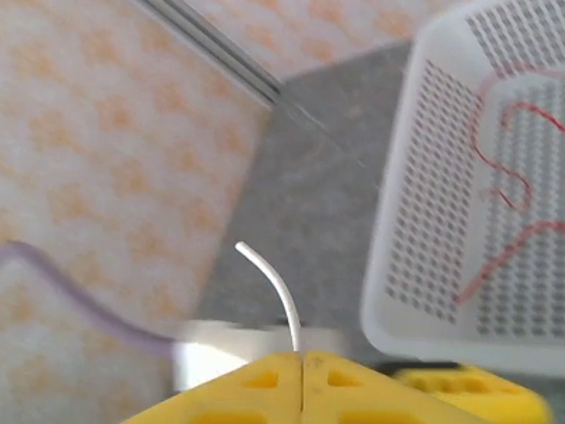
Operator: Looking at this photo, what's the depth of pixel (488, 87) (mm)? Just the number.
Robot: 566
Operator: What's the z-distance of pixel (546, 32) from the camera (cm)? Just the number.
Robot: 50.2
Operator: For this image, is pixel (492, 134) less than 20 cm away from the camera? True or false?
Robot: false
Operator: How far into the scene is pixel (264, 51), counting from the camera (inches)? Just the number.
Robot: 34.5
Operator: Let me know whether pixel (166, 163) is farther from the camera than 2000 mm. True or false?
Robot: false
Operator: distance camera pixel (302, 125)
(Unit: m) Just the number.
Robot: 0.822
